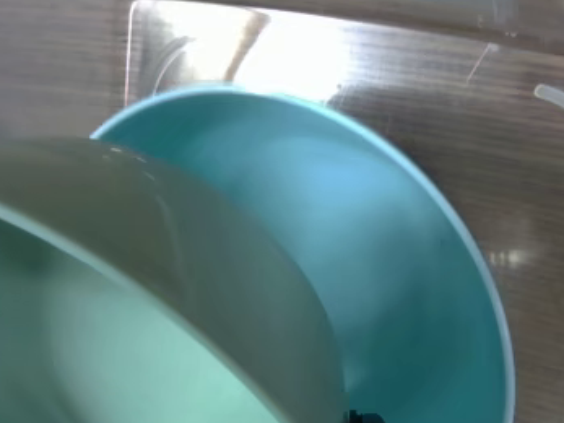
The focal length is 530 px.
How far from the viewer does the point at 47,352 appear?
13.9cm

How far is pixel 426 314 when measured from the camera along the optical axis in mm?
149

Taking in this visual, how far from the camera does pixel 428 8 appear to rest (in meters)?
0.135

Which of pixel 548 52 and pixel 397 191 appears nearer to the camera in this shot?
pixel 548 52

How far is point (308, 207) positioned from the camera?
0.159 metres

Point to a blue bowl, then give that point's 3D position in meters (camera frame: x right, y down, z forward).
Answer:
[412,324], at (0.039, 0.034, 0.152)

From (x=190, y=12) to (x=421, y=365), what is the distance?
12.6cm

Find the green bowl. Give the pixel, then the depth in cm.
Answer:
(54,340), 13.8 cm

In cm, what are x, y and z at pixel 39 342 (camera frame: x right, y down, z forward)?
(-5.9, 3.3, 13.9)

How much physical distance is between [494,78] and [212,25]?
0.085 m

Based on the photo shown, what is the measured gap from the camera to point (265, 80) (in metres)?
0.160

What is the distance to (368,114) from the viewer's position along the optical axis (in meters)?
0.147

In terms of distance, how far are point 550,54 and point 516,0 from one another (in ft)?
0.051

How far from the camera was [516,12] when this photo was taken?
12.5 centimetres

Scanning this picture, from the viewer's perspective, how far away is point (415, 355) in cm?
15.1

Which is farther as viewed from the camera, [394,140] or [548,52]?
[394,140]

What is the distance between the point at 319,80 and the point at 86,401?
0.105m

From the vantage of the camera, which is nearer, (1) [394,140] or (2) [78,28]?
(1) [394,140]

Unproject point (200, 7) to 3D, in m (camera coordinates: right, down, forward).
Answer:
(-0.023, -0.060, 0.165)
